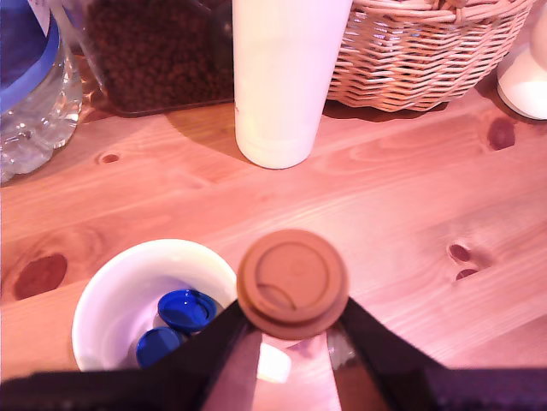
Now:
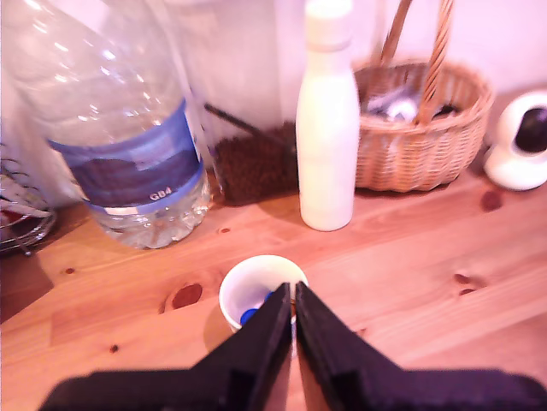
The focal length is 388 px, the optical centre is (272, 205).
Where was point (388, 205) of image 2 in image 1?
[364, 130]
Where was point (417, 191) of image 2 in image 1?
[408, 111]
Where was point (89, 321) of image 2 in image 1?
out of view
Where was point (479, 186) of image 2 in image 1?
[486, 109]
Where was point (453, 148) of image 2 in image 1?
[481, 51]
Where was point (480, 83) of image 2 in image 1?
out of view
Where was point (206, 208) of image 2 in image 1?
[76, 117]
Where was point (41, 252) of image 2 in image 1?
out of view
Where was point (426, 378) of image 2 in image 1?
on the gripper
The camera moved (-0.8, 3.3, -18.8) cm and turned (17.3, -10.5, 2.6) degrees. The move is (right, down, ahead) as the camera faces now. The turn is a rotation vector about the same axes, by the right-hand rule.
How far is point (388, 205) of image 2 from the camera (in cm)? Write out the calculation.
Same point in image 1: (364, 130)
Lens distortion: small
Without the rotation = (364, 130) rotated by (-17.3, 10.5, -2.6) degrees = (441, 242)
Parallax in x = 441 − 388 = 53 px
Pixels from centre = 441 − 272 = 169 px
Depth = (focal length × move right − pixels from centre × move ahead) ÷ parallax = (388 × (-0.8) − 169 × (-18.8)) ÷ 53 = (-310.4 − (-3177.2)) ÷ 53 = 2866.8 ÷ 53 = 54.1 cm
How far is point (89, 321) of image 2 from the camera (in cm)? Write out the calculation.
Same point in image 1: out of view, so can't triangulate
Depth ≈ 45.1 cm
